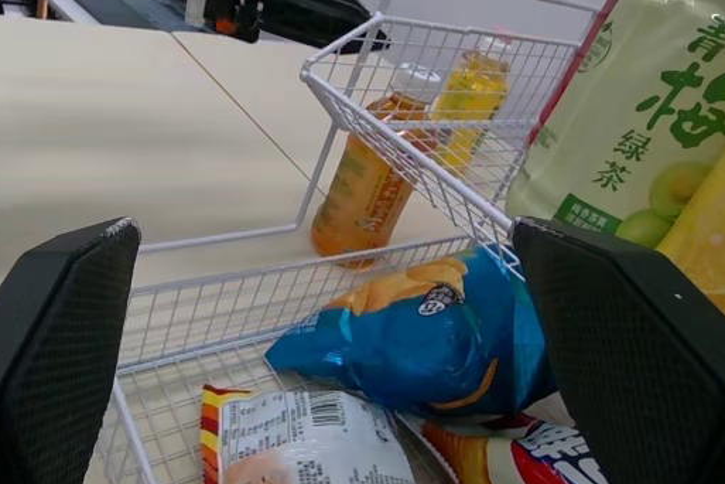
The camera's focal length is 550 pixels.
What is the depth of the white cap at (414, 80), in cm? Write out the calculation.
Physical size ≈ 3.1 cm
Opposite edges: (396, 72), (439, 91)
Size in the image = √((439 − 396)² + (91 − 72)²) = 47 px
Depth = focal length × physical size ÷ size in the image = 550 × 3.1 ÷ 47 = 36.3 cm
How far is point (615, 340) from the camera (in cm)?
7.3
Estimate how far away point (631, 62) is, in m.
0.179
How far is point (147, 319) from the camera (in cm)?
32.1
